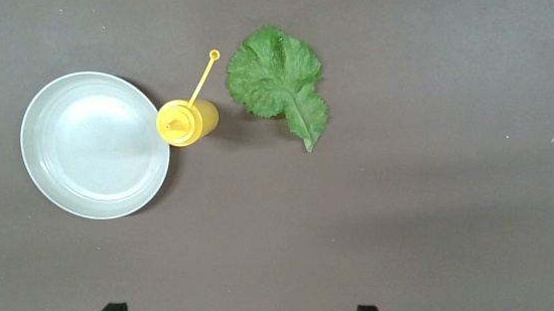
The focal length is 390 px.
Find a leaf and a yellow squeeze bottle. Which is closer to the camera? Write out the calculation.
Leaf: pixel (274, 67), depth ≈ 50.6 cm
Yellow squeeze bottle: pixel (184, 121), depth ≈ 38.8 cm
Depths: 38.8 < 50.6
Closer to the camera: yellow squeeze bottle
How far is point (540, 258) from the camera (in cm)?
57.5
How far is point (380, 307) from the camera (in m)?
0.590
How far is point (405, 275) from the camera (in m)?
0.580
